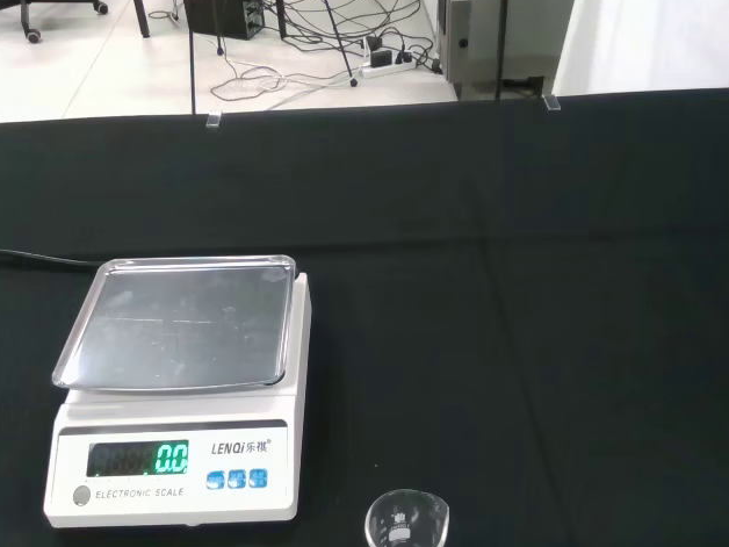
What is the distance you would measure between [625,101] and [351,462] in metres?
0.73

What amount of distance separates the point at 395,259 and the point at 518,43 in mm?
1688

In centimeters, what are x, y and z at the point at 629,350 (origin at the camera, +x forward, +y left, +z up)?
(66.8, -24.9, -7.2)

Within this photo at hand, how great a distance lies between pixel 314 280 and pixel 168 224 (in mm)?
204

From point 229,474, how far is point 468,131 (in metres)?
0.62

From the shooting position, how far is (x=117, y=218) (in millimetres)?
846

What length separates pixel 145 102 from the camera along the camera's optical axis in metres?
2.50

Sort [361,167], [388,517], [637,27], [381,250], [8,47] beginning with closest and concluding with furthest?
[388,517] → [381,250] → [361,167] → [637,27] → [8,47]

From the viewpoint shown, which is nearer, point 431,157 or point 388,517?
point 388,517

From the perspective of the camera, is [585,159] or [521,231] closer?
[521,231]

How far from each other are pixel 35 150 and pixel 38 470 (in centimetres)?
53.6

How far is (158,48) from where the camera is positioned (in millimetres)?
2859

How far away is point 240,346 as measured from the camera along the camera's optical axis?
0.59m

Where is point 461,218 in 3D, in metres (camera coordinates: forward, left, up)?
(0.831, -0.114, 0.064)

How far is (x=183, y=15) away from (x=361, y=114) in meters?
2.40

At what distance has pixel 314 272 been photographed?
0.76 metres

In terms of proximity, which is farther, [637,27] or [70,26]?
[70,26]

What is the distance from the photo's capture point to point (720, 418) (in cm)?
60.7

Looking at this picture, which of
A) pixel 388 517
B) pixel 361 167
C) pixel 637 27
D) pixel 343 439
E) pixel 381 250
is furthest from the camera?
pixel 637 27

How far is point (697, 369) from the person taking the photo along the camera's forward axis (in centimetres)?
64.9

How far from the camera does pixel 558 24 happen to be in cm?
219.2

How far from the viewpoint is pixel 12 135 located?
1.00 meters

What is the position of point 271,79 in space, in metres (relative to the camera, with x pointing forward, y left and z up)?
(2.634, 0.345, 0.718)
